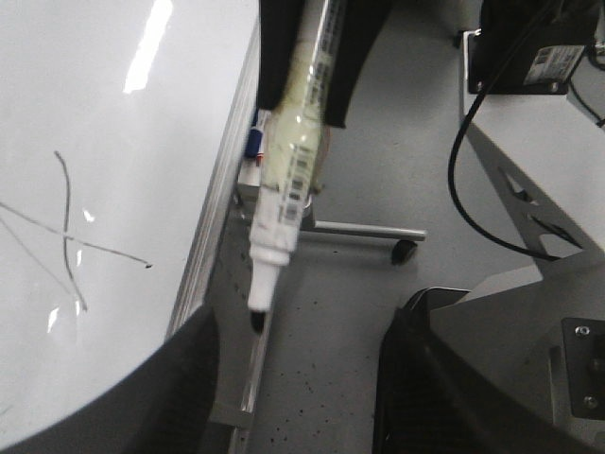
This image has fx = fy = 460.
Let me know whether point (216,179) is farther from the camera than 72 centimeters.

No.

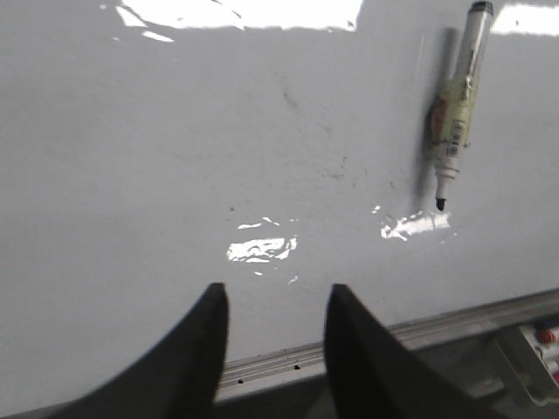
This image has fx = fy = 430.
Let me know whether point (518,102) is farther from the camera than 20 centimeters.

Yes.

